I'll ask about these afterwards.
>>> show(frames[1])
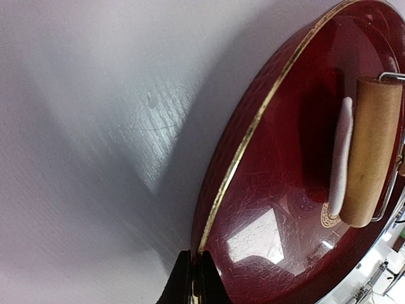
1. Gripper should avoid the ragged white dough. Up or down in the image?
down
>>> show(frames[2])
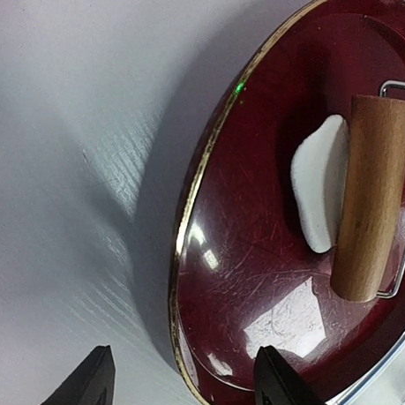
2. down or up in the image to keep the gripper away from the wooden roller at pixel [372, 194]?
down
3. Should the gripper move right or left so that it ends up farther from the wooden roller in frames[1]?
left
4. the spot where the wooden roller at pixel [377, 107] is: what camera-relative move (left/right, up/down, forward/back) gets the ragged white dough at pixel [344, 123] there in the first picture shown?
right: 1.6 cm / up: 0.9 cm / back: 1.4 cm
